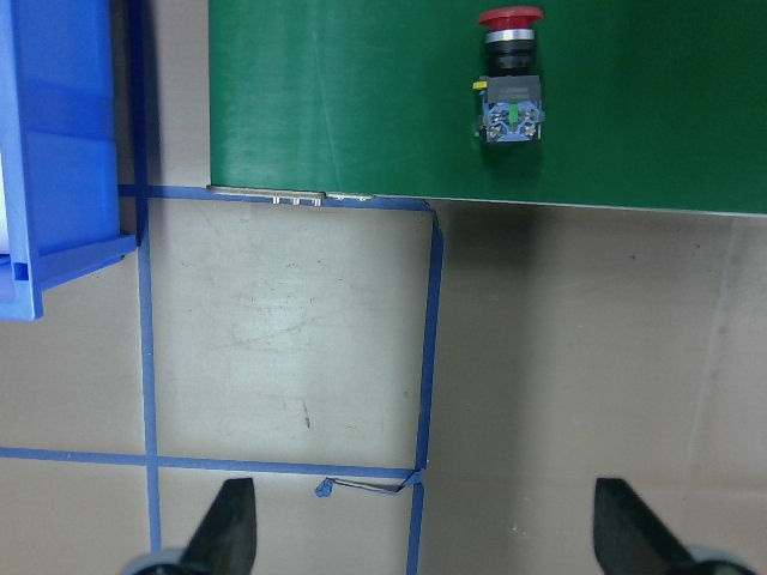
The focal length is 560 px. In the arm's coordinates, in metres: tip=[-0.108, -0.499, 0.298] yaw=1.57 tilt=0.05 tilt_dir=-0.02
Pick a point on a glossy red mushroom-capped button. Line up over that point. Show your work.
Glossy red mushroom-capped button: at (491, 20)
Where the gripper would land: (404, 298)
Gap right in the picture ≈ 0.054 m
Gap up in the picture ≈ 0.185 m
Picture right, in the arm's axes = (cos(yaw), sin(yaw)) = (cos(1.57), sin(1.57)) = (0.001, 1.000)
Picture up, in the arm's axes = (-sin(yaw), cos(yaw)) = (-1.000, 0.001)
Move = gap right · picture right + gap up · picture up = 0.054 · (0.001, 1.000) + 0.185 · (-1.000, 0.001) = (-0.185, 0.054) m
Goal = tip + move = (-0.108, -0.499) + (-0.185, 0.054) = (-0.293, -0.445) m
Distance to move = √((-0.185)² + 0.054²) = 0.193 m
Lined up to begin with (within 0.02 m)? 0.193 ≥ 0.02, so no
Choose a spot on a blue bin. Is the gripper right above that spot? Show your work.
Blue bin: at (60, 216)
Where the gripper would land: (404, 298)
Gap right in the picture ≈ -0.223 m
Gap up in the picture ≈ 0.076 m
Picture right, in the arm's axes = (cos(yaw), sin(yaw)) = (cos(1.57), sin(1.57)) = (0.001, 1.000)
Picture up, in the arm's axes = (-sin(yaw), cos(yaw)) = (-1.000, 0.001)
Move = gap right · picture right + gap up · picture up = -0.223 · (0.001, 1.000) + 0.076 · (-1.000, 0.001) = (-0.076, -0.223) m
Goal = tip + move = (-0.108, -0.499) + (-0.076, -0.223) = (-0.184, -0.722) m
Distance to move = √((-0.076)² + (-0.223)²) = 0.236 m
Lined up (within 0.02 m)? 0.236 ≥ 0.02, so no
